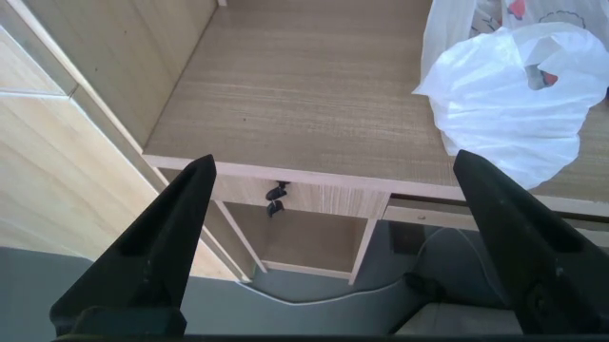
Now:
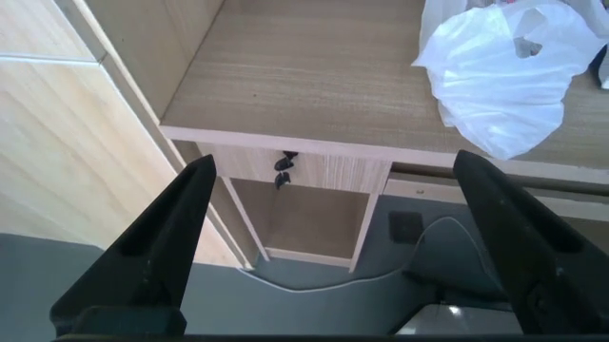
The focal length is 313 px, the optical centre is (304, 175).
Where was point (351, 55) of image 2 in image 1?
[348, 74]
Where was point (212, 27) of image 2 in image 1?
[200, 42]
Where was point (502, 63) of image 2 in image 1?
[513, 95]
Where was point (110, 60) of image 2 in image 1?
[83, 91]
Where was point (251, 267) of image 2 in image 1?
[248, 279]
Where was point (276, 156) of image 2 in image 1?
[268, 185]
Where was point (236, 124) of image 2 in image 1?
[224, 153]
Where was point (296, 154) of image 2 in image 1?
[289, 183]
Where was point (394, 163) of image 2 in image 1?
[393, 194]
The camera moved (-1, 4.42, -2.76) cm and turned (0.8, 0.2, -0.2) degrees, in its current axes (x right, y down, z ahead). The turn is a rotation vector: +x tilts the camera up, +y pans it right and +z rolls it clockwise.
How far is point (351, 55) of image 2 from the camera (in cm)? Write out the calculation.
Match in image 1: (348, 74)
Lens distortion: small
Corrected for the turn = (348, 74) rotated by (-0.8, -0.2, 0.2) degrees = (347, 79)
Parallax in y = 79 - 55 = 24 px
Pixels from centre = 79 - 175 = -96 px
Depth = (focal length * move down - pixels from centre * move ahead) / parallax = (313 * 4.42 - (-96) * (-2.76)) / 24 = (1383.46 - 264.96) / 24 = 1118.5 / 24 = 46.6 cm
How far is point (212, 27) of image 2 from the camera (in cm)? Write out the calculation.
Match in image 1: (200, 42)
Lens distortion: small
Corrected for the turn = (200, 42) rotated by (-0.8, -0.2, 0.2) degrees = (200, 47)
Parallax in y = 47 - 27 = 20 px
Pixels from centre = 47 - 175 = -128 px
Depth = (focal length * move down - pixels from centre * move ahead) / parallax = (313 * 4.42 - (-128) * (-2.76)) / 20 = (1383.46 - 353.28) / 20 = 1030.18 / 20 = 51.5 cm
